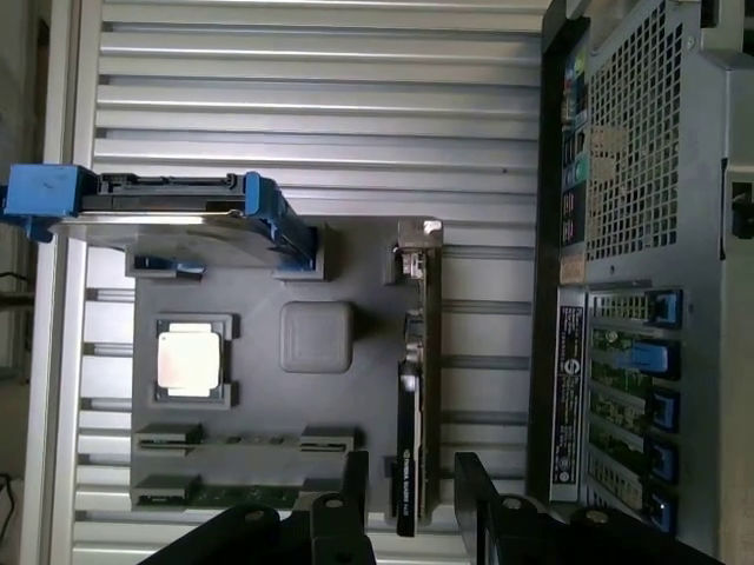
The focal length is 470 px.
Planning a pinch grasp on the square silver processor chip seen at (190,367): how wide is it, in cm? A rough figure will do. 4 cm.
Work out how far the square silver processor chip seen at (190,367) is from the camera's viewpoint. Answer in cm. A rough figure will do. 31 cm.
